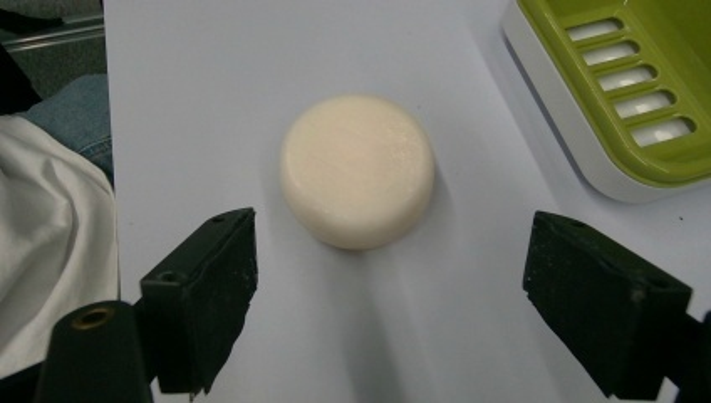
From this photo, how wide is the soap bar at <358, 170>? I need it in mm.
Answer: 62
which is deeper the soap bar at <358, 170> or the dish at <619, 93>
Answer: dish
